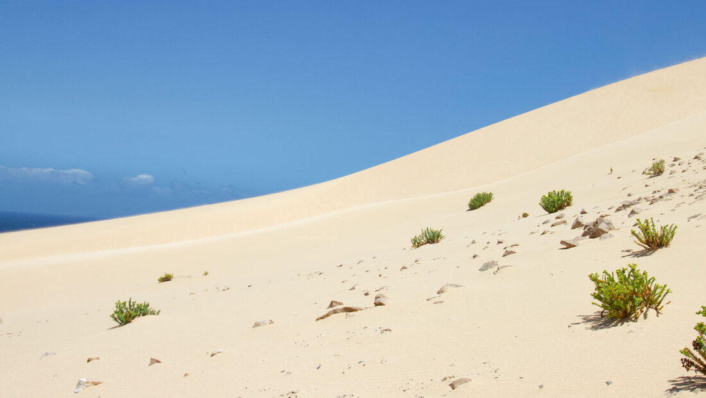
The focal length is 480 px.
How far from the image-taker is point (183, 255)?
1701 centimetres

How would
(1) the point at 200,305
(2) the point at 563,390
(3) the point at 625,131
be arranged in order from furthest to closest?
(3) the point at 625,131, (1) the point at 200,305, (2) the point at 563,390

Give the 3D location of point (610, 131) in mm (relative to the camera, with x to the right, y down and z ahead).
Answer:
(15263, -4013, 27379)

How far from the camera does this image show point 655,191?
8.95 metres

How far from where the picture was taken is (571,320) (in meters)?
4.01

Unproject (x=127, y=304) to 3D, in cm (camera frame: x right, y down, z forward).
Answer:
(-432, 204, 974)

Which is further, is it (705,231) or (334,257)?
(334,257)

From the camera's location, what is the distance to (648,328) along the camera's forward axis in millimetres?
3458

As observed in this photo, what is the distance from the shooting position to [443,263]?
25.4ft

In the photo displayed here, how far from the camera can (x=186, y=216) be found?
91.3 feet

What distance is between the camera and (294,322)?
5901 mm

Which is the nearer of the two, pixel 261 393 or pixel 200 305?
pixel 261 393

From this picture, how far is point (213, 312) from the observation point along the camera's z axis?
7.52m

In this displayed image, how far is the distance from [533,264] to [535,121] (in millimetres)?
28029

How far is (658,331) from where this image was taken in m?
3.37

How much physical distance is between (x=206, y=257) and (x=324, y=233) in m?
3.90

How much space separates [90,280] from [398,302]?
41.6ft

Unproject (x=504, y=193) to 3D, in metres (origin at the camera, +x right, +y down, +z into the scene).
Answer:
(5.45, -0.19, 16.83)

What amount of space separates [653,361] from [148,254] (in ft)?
58.5

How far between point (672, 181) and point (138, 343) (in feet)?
35.2

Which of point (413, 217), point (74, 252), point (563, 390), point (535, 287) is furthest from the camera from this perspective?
point (74, 252)

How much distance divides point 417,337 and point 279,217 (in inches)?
870

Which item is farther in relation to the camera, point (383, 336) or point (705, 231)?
point (705, 231)
